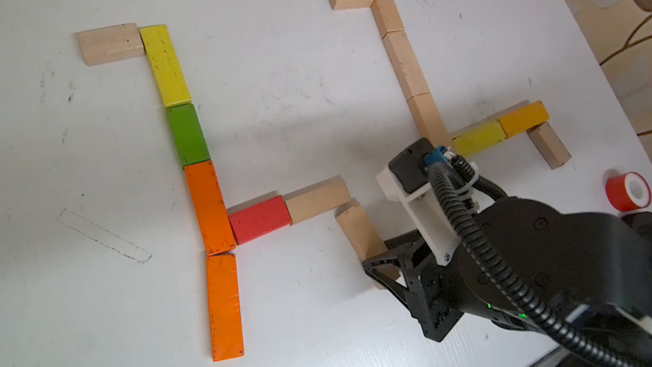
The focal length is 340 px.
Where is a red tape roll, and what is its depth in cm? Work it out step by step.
Pixel: (627, 190)
Edges: (607, 196), (649, 187)
Size in pixels = √((649 − 607)² + (196 − 187)²) = 43 px
Physical size ≈ 5.8 cm
Distance = focal length × physical size ÷ size in pixels = 340 × 5.8 ÷ 43 = 45.9 cm
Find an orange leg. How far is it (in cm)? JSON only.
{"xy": [225, 308], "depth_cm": 31.9}
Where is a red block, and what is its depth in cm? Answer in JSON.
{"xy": [259, 218], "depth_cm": 34.8}
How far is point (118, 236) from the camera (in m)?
0.323
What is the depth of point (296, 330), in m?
0.343
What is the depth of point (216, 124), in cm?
37.5
